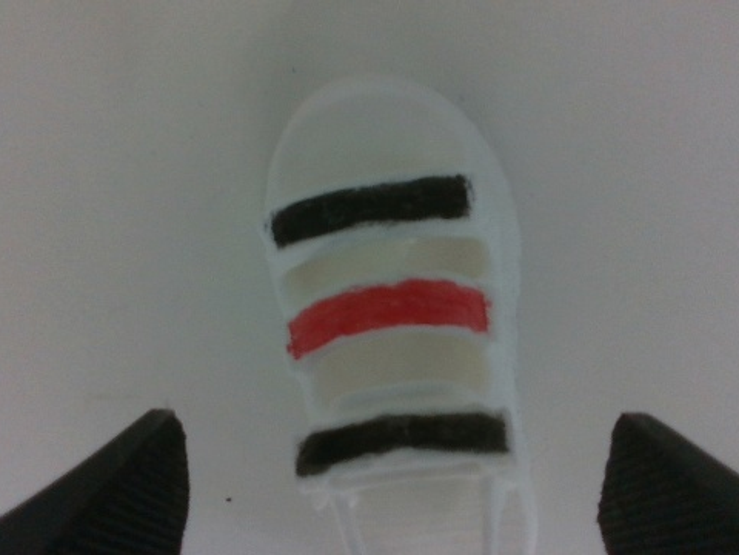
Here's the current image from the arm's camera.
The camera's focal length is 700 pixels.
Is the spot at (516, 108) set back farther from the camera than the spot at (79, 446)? no
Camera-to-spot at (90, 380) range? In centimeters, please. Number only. 19.7
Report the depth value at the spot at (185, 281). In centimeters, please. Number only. 19.2
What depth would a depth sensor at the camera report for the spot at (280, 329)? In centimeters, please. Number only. 19.1
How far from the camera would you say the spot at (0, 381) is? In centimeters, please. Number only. 19.9
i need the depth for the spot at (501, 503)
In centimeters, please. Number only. 19.7
